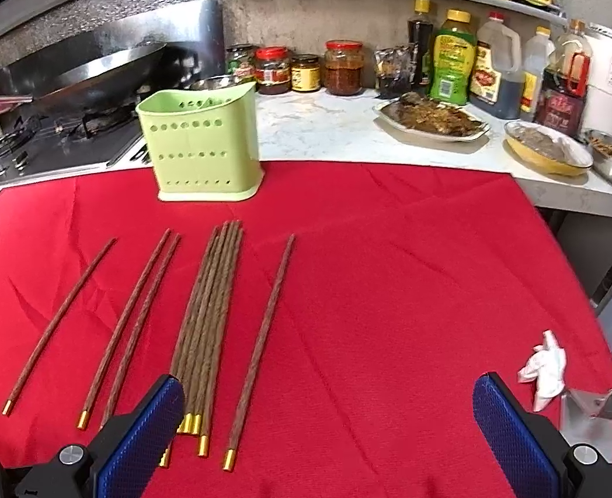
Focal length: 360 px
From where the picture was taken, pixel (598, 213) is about 0.526 m away.
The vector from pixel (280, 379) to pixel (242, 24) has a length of 0.837 m.
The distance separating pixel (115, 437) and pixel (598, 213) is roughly 0.773 m.
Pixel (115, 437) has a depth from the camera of 0.072 m.
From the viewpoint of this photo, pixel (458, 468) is 0.203 m away.
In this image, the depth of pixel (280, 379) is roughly 0.269 m.
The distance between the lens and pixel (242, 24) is 0.763 m.
